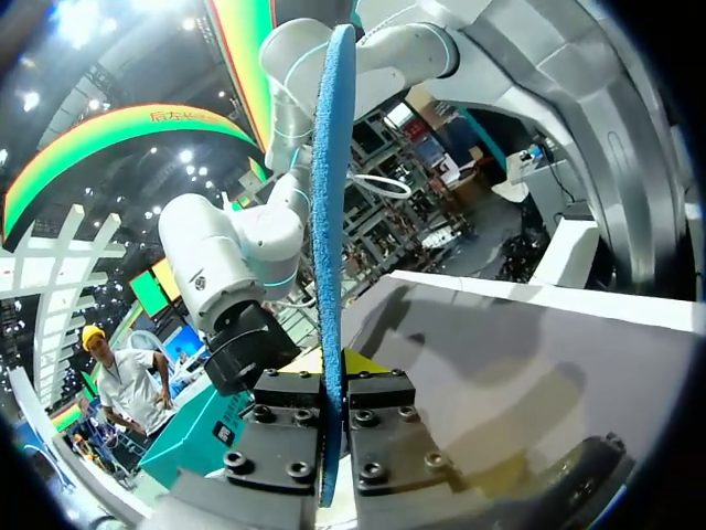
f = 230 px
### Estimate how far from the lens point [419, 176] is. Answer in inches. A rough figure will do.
96 in

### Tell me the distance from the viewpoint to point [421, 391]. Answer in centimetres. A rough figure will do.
29 cm

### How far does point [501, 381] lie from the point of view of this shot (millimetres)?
204 mm

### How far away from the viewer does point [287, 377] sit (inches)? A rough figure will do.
3 in

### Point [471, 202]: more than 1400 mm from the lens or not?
yes

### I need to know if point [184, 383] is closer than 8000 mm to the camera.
yes

